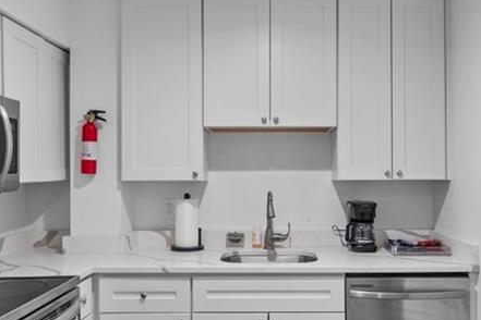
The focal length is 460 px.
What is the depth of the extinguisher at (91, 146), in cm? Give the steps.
Opposite edges: (96, 109), (84, 175)
True span ≈ 37.0 cm
Span in the image = √((96 − 84)² + (175 − 109)²) = 67 px
Distance from the camera = focal length × true span ÷ span in the image = 460 × 37.0 ÷ 67 = 254.0 cm
